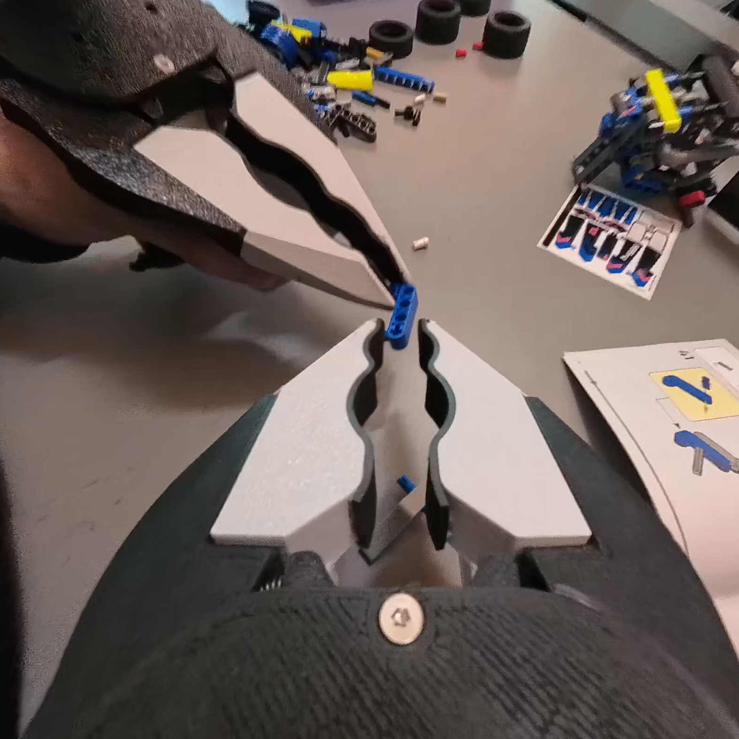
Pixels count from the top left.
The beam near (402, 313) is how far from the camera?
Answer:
About 15.6 cm.
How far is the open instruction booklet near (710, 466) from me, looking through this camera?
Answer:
About 15.7 cm.
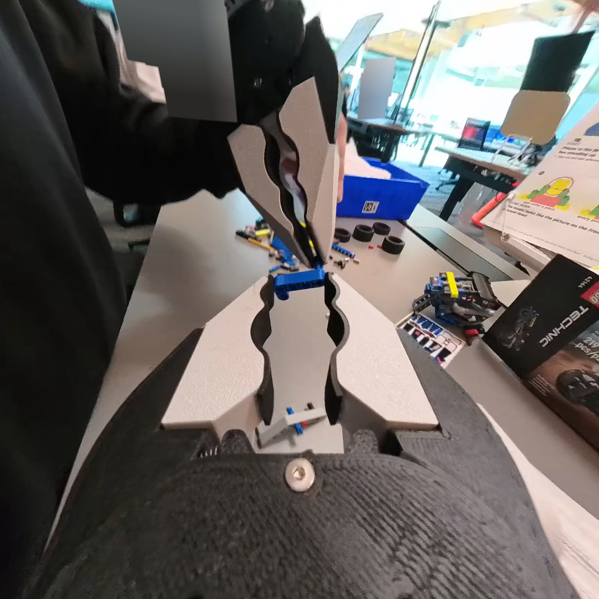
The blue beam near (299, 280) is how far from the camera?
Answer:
About 14.4 cm.
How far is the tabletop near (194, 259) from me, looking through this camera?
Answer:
About 39.8 cm.
